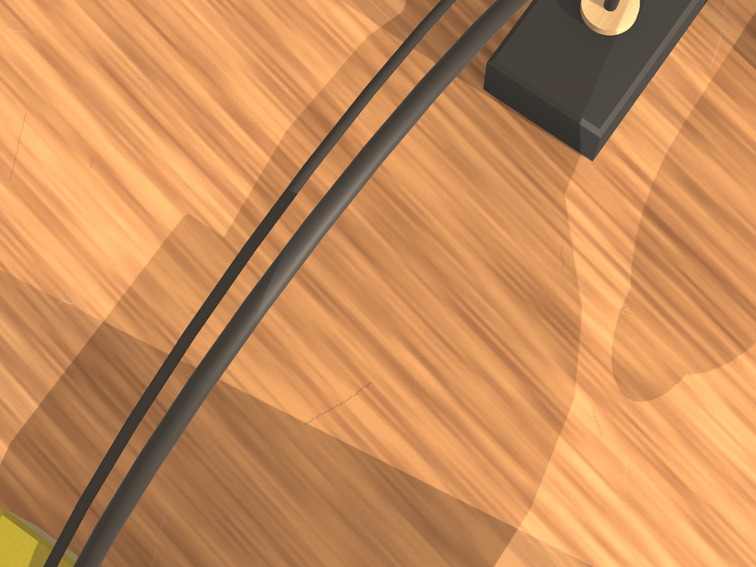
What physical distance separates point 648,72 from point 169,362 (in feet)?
0.99

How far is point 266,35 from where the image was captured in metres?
0.72

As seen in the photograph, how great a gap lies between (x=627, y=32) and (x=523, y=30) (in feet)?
0.13

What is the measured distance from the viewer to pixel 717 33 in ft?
2.35

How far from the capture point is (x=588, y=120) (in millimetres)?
672

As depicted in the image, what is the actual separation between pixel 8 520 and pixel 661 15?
306 millimetres

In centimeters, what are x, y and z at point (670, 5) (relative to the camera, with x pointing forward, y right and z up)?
(68.3, 11.2, 10.6)

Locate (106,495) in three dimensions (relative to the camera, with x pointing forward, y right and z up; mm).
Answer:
(674, -102, -80)

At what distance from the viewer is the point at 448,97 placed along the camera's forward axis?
710 millimetres

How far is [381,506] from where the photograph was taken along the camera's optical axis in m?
0.67

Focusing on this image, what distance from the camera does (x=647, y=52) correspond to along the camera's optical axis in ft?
2.23

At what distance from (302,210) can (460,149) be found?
2.63 inches

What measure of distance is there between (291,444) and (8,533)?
12.0 centimetres

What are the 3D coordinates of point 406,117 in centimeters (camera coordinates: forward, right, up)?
(38.5, 0.6, 3.6)

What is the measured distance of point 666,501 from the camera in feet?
2.20

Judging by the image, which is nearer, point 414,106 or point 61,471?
point 414,106

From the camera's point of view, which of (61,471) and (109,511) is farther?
(61,471)

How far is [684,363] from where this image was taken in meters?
0.68

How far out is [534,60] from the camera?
0.68 metres

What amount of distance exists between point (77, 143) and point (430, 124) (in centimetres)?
14.0
